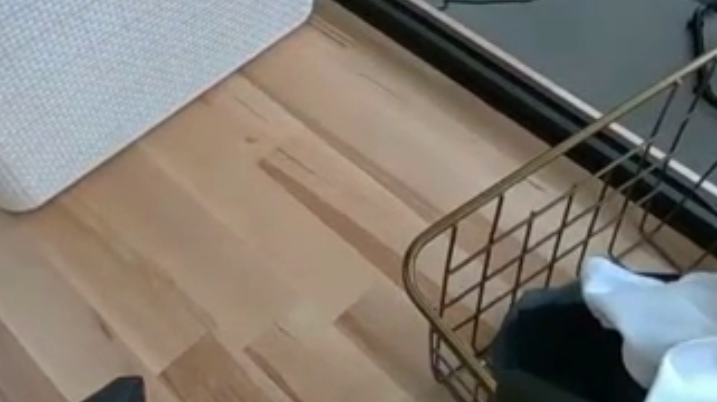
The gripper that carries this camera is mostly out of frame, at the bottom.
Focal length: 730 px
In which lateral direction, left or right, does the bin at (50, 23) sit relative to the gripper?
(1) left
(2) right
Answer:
(1) left
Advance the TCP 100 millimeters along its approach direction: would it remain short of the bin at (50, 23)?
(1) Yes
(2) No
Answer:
(1) Yes
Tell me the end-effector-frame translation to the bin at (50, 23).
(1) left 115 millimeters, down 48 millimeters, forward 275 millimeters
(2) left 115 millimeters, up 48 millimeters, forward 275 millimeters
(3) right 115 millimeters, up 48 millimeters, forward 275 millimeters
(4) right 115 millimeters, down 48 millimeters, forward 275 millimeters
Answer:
(2) left 115 millimeters, up 48 millimeters, forward 275 millimeters
